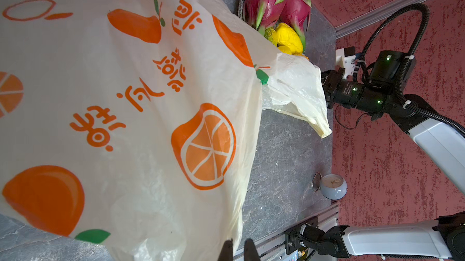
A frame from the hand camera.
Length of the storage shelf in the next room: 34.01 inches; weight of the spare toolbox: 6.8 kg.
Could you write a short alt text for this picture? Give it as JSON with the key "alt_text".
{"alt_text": "A white bag printed with orange fruit and characters on a grey surface, with robot arms at the right"}

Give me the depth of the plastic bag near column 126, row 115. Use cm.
The depth is 13.6 cm.

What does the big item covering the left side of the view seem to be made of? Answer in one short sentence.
It seems to be made of thin plastic.

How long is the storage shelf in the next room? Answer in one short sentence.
The storage shelf is 34.01 inches long.

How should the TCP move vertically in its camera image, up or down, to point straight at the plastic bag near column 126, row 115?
It has to go up to point at the plastic bag near column 126, row 115.

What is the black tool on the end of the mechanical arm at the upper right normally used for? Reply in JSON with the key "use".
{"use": "gripping and moving objects"}

